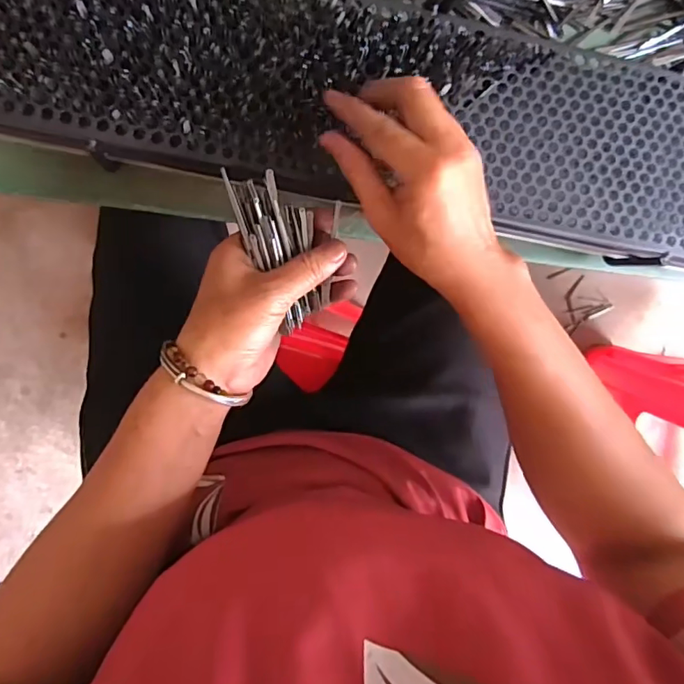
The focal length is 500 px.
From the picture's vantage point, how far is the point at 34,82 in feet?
0.930

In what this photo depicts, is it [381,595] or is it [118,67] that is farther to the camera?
[118,67]

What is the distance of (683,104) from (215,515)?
0.470 m

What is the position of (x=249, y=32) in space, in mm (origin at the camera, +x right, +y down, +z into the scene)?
(-62, -208, 300)

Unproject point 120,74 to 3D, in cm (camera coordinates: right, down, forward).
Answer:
(-14.4, -17.5, 29.3)

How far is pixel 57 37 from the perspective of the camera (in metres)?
0.281

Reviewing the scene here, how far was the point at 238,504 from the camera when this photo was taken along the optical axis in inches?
14.45

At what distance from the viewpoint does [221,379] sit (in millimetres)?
286

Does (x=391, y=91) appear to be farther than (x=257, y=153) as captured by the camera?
No

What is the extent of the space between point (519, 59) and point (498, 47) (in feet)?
0.067

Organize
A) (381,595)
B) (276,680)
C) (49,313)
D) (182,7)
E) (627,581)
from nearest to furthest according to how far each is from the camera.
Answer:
(276,680), (381,595), (182,7), (627,581), (49,313)

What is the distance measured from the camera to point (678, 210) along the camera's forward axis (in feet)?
1.300

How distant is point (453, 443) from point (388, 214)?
26.2 centimetres

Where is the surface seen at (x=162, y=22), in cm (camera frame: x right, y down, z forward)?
(-11.7, -20.9, 28.9)

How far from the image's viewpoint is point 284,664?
225 millimetres

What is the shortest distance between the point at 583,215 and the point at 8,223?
96.9 centimetres

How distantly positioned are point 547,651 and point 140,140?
0.349 meters

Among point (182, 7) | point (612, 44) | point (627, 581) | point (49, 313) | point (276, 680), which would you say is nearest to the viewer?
point (276, 680)

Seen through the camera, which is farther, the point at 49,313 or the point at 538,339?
the point at 49,313

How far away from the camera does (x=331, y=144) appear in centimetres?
28.2

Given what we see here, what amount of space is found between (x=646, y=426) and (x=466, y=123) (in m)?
1.111

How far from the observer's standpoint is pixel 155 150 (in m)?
0.313

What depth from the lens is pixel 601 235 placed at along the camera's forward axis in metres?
0.385
